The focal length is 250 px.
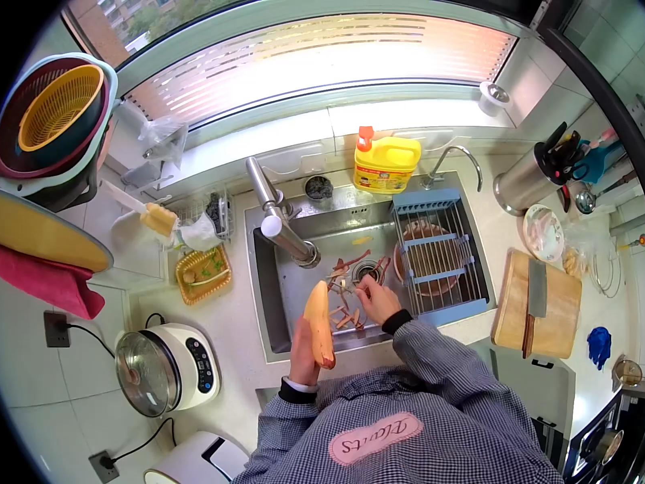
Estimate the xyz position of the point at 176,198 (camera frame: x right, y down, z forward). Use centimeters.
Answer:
(-47.1, -14.3, 68.6)

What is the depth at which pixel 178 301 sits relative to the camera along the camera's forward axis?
647 millimetres

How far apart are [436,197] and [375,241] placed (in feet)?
0.88

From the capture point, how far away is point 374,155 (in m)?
0.52

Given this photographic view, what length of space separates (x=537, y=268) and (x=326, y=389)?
0.74 metres

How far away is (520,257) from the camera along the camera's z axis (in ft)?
1.87

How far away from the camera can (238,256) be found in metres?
0.69

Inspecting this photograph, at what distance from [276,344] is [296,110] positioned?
2.108 ft

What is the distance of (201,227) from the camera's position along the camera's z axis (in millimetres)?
619

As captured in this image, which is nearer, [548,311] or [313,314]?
[313,314]

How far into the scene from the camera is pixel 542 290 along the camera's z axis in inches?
22.70

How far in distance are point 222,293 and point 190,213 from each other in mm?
273

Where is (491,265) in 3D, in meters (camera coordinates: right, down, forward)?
(0.489, 0.064, 0.598)

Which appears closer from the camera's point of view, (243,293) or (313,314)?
(313,314)

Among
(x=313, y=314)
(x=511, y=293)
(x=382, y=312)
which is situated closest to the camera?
(x=313, y=314)

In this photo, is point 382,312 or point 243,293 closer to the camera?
point 382,312

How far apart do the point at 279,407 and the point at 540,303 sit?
0.84 meters

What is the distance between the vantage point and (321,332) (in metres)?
0.40

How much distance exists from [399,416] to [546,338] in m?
0.65

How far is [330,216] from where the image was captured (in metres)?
0.78

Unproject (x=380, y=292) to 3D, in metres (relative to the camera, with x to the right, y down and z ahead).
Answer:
(0.118, 0.103, 0.488)

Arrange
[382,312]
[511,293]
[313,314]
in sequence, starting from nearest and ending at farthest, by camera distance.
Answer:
[313,314] < [382,312] < [511,293]

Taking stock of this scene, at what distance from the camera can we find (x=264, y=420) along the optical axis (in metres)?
0.37
